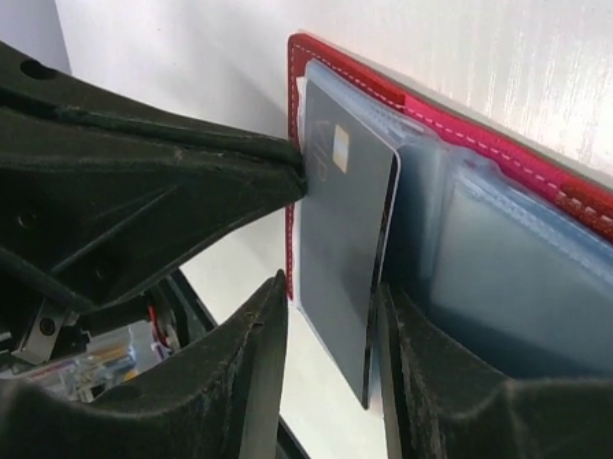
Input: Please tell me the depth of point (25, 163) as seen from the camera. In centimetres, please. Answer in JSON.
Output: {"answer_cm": 14.0}
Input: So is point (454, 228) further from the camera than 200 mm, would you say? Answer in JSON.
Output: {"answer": false}
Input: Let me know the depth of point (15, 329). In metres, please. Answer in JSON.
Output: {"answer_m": 0.171}
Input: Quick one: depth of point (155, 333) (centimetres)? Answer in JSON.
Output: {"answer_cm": 57.2}
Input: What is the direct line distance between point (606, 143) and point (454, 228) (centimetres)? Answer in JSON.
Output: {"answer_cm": 3.5}
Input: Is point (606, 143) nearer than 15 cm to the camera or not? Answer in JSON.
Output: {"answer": true}
